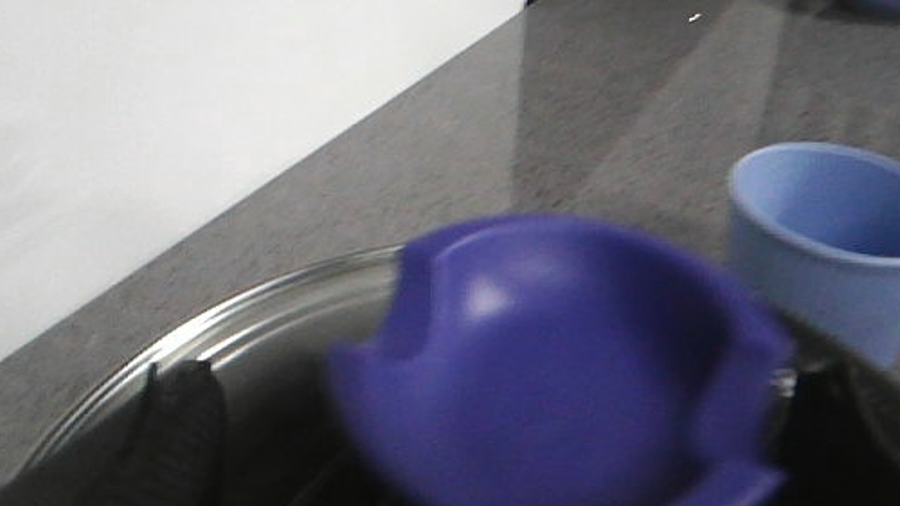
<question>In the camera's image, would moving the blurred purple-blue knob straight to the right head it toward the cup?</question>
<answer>yes</answer>
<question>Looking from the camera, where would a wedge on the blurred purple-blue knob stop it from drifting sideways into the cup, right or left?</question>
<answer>right</answer>
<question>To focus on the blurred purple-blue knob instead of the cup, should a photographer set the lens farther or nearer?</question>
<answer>nearer</answer>
